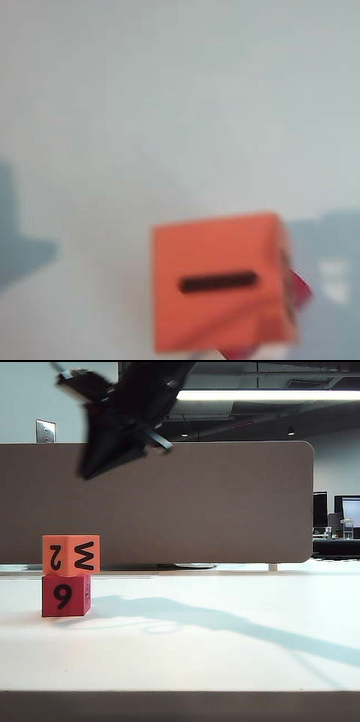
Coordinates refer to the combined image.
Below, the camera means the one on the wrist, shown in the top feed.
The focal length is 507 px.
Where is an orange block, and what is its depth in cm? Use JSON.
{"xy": [220, 281], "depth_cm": 18.5}
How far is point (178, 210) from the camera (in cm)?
30.7
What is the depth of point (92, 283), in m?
0.31
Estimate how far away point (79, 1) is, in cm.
37.3
